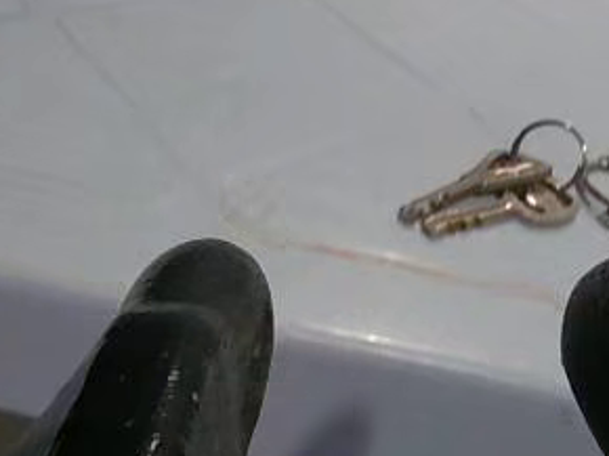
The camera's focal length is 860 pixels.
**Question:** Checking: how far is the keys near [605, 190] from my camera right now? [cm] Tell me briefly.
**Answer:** Roughly 25.7 cm.

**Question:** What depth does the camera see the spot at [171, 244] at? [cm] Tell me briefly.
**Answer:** It's roughly 19.9 cm from the lens.

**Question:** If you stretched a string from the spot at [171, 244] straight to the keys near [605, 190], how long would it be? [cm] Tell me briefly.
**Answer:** That's roughly 13.7 cm.

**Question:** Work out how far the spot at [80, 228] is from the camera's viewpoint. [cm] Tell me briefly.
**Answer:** Maybe 19.8 cm.

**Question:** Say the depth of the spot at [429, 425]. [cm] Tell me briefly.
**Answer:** Looks like 18.7 cm.

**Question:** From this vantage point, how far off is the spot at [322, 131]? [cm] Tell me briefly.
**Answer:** It's about 25.8 cm away.

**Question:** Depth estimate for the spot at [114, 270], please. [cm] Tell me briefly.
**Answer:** That's 18.7 cm.

